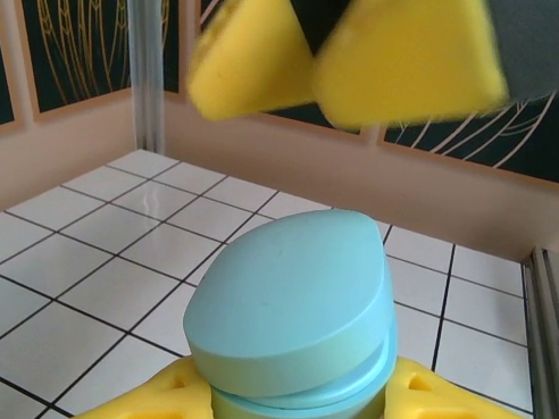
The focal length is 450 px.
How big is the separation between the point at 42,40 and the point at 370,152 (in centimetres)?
52.2

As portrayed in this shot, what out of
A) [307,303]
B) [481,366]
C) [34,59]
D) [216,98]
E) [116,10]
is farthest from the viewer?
[116,10]

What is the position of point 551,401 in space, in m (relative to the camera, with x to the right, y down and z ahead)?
(0.273, 0.192, 0.435)

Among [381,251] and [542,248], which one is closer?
[381,251]

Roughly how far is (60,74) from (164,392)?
2.378 feet

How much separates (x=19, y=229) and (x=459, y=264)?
611mm

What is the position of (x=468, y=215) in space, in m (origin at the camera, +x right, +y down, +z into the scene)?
(0.312, 0.010, 0.734)

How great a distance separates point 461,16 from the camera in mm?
89

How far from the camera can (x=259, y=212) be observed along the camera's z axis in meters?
0.711

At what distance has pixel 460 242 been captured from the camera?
2.483 ft

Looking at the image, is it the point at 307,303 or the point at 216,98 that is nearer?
the point at 307,303

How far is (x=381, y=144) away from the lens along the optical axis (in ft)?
2.452

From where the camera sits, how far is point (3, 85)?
0.605 meters

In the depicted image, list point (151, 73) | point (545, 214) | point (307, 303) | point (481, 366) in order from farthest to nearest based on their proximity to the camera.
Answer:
point (151, 73), point (545, 214), point (481, 366), point (307, 303)

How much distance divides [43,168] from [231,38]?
63.7cm

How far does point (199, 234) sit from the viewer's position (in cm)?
63.5

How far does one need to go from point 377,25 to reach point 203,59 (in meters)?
0.086

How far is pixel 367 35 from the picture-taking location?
0.307 feet

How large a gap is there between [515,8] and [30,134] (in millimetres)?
704

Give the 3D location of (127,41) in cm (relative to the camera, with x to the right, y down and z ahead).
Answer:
(-26.6, -29.5, 80.1)

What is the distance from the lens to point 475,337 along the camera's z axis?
509mm

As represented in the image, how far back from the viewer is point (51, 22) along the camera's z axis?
649 millimetres

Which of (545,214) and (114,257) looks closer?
(114,257)
